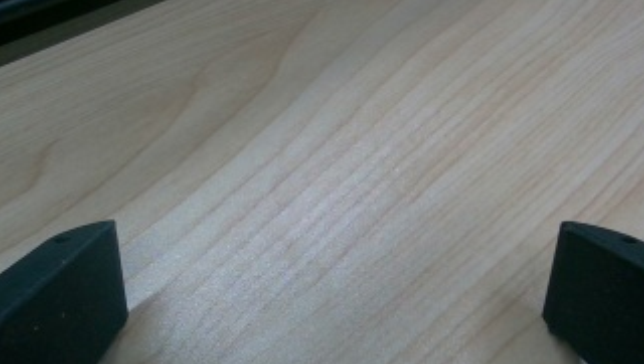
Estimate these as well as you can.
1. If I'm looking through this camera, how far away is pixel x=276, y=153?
The depth is 4.6 inches.
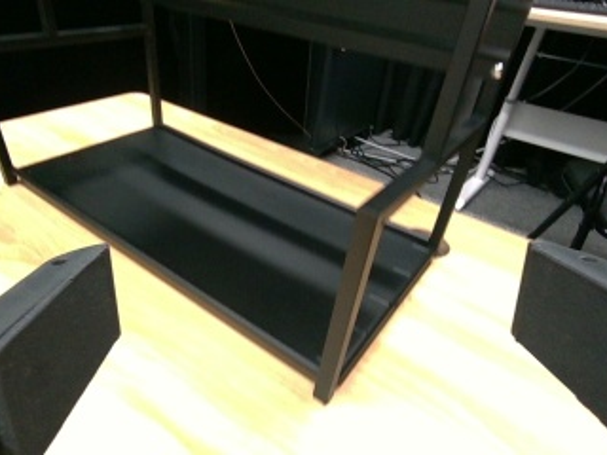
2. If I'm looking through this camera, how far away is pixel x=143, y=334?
The depth is 9.6 inches.
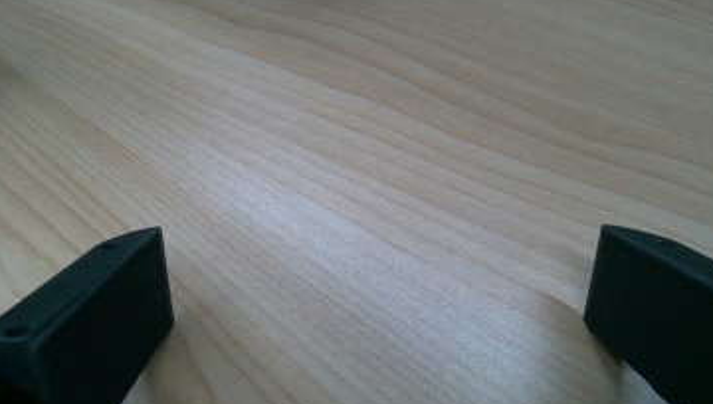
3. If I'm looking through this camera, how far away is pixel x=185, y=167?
The depth is 5.5 inches.
